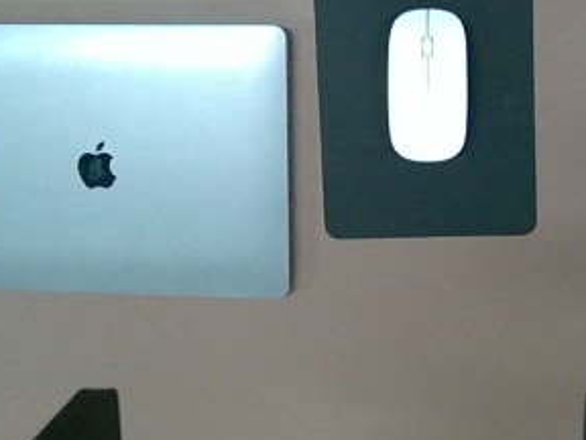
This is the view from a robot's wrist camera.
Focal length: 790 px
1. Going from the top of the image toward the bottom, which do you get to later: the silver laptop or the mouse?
The silver laptop
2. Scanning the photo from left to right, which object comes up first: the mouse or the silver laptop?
The silver laptop
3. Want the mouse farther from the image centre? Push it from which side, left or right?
Left
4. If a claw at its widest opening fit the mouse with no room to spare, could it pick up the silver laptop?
No
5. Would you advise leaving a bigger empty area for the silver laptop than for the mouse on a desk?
Yes
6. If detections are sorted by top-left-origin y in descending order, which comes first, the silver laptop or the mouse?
The silver laptop
